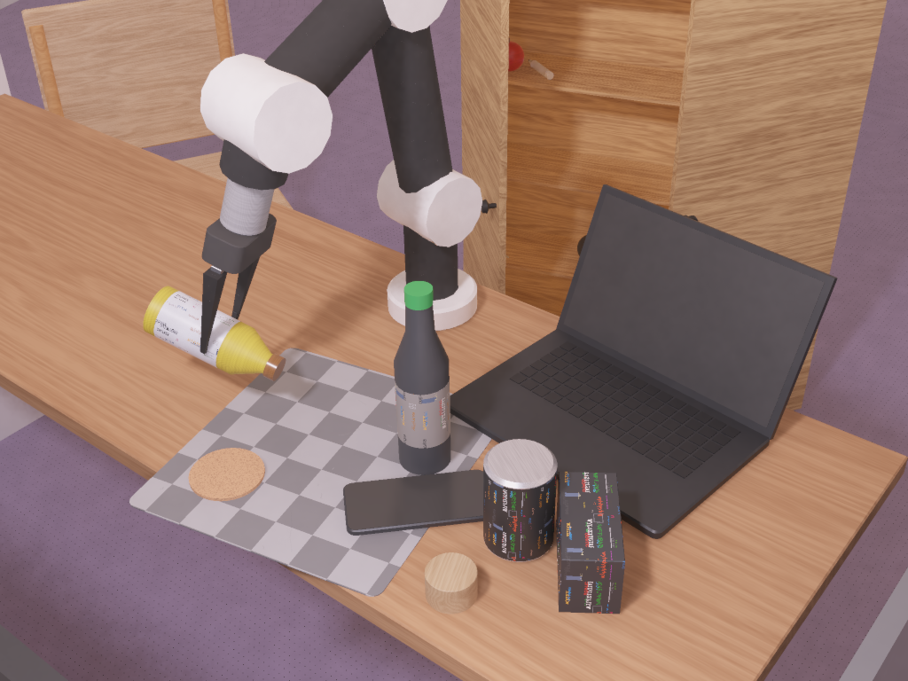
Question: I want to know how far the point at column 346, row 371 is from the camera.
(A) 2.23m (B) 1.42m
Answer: (B) 1.42m

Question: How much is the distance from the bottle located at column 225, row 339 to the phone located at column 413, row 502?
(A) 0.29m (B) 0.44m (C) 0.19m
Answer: (A) 0.29m

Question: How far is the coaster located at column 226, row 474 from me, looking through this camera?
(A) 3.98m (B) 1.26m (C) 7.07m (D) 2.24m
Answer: (B) 1.26m

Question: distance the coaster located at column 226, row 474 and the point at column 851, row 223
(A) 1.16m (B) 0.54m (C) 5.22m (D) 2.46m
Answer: (D) 2.46m

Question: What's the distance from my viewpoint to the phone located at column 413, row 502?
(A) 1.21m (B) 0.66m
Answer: (A) 1.21m

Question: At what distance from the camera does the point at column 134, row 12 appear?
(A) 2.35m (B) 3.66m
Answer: (A) 2.35m

